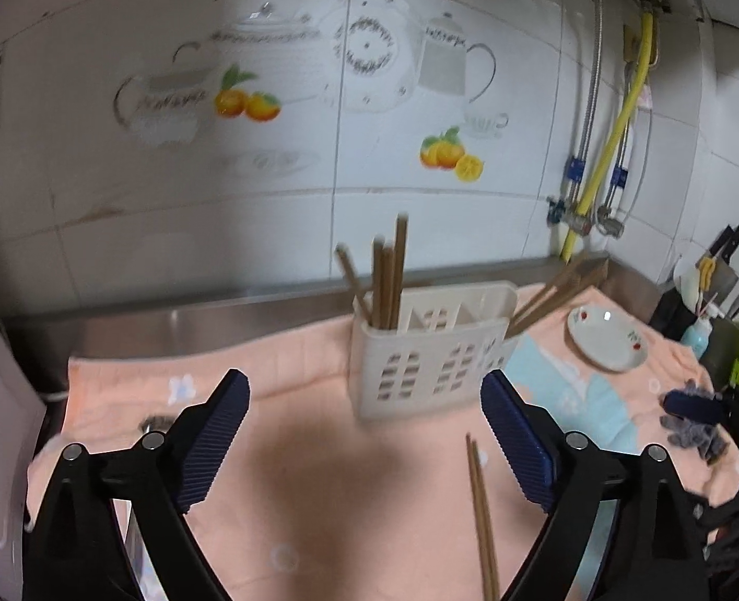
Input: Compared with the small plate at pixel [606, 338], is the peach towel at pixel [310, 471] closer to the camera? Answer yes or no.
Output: yes
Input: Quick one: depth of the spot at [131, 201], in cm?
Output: 25.1
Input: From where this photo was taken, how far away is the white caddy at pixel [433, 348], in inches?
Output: 11.5
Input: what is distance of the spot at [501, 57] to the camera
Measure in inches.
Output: 11.6
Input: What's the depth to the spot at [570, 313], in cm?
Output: 52.2
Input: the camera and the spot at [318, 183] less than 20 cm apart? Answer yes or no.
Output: no
